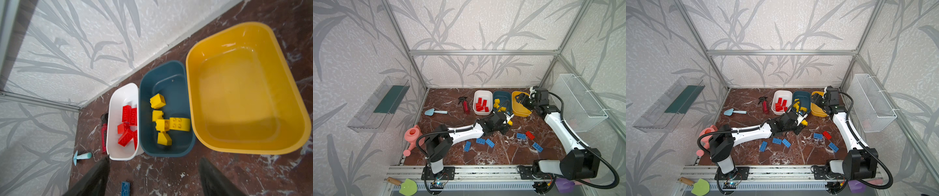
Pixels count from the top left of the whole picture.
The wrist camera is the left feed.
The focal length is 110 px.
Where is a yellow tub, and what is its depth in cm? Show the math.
Position in the image: (245, 149)
Opposite edges: (215, 34), (264, 154)
Apparent span = √((264 - 215)² + (154 - 34)²) = 130 px
Real span ≈ 24.6 cm
Distance = focal length × real span / apparent span = 110 × 24.6 / 130 = 20.8 cm
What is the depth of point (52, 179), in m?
0.636
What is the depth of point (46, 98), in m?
0.685
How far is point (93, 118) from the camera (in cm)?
65.3
